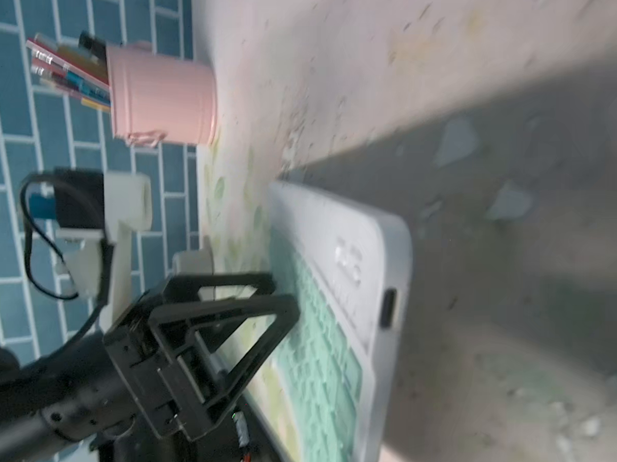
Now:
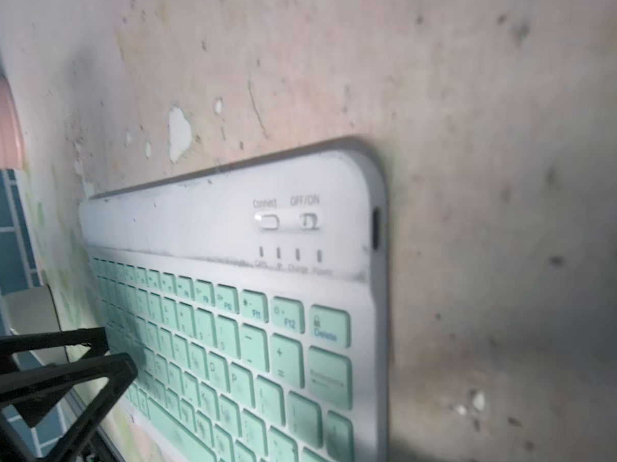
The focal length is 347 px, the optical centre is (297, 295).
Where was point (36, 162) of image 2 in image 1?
[229, 142]
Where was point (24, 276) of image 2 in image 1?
[185, 238]
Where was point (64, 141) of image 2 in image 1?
[275, 128]
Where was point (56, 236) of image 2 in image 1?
[235, 209]
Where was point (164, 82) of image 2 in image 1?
[449, 90]
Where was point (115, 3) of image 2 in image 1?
[396, 9]
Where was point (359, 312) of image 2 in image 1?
moved
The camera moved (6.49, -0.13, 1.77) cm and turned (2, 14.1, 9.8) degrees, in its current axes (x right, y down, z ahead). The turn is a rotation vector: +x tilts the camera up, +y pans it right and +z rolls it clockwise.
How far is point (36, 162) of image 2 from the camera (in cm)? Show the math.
Match in image 1: (229, 142)
Lens distortion: small, but non-square pixels can throw off triangulation
Depth by eye ~ 34.2 cm
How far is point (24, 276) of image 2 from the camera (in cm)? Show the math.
Match in image 1: (185, 238)
Lens distortion: small
With the camera's turn undone = (185, 238) rotated by (-2, -14.1, -9.8) degrees = (73, 274)
Disparity in x = 73 - 24 = 49 px
Pixels from centre = 73 - 297 = -224 px
Depth = (focal length * move right - pixels from centre * move ahead) / disparity = (347 * 6.49 - (-224) * 1.77) / 49 = (2252.03 - (-396.48)) / 49 = 2648.51 / 49 = 54.1 cm
